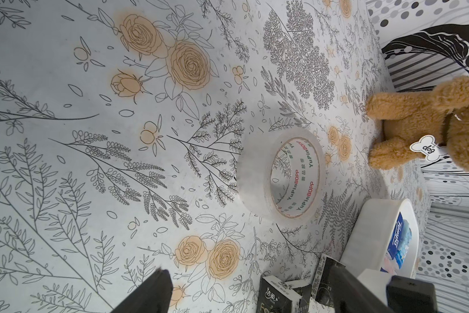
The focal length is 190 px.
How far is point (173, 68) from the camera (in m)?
0.17
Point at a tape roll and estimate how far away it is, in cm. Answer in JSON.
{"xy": [280, 183], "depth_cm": 25.0}
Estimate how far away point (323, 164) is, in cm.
22.7
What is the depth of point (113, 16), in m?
0.14
